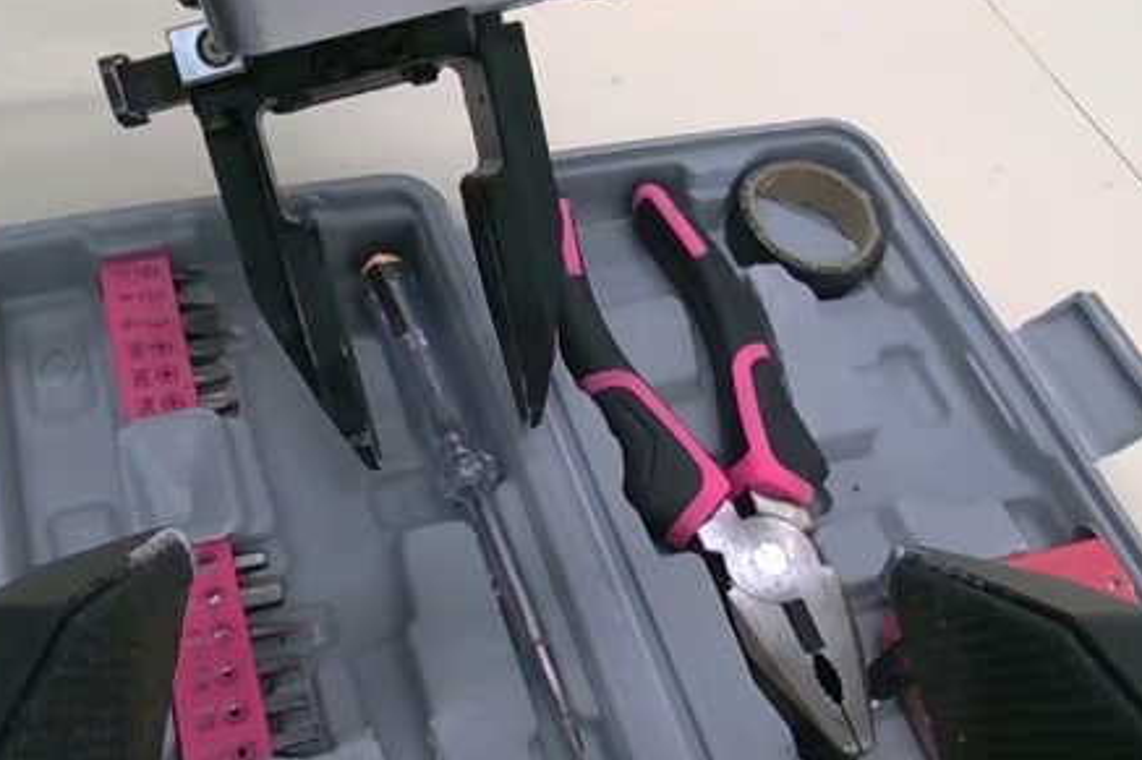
What does the black tape roll measure across (millimetres)? Roughly is fine. Tell me briefly.
Answer: It measures about 41 millimetres.
Work out how far the black tape roll is from the camera's viewpoint. I need it in millimetres. Roughly is fine. Tell me briefly.
Answer: It's about 277 millimetres away.
